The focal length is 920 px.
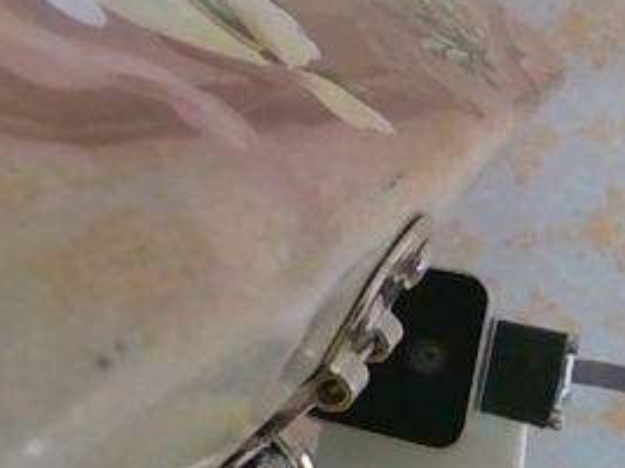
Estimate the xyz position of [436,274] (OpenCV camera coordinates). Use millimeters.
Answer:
(29, 10, 217)

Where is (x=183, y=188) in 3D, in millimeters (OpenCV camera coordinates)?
(-12, -4, 85)

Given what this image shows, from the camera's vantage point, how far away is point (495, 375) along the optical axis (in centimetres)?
21.5

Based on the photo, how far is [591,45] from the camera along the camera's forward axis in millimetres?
633

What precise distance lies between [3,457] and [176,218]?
2.9 cm

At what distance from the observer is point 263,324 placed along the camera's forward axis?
0.079 meters

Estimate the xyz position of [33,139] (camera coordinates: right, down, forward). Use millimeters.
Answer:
(-24, -8, 77)

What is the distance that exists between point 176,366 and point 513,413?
15.8 cm

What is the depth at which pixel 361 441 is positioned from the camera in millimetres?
224

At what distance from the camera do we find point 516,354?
214 mm

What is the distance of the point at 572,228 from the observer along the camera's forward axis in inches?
26.06

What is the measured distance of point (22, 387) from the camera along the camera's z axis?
0.061 m

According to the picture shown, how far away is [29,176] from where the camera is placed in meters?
0.074

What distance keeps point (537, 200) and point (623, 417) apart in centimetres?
17.6

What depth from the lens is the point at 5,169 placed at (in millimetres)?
73
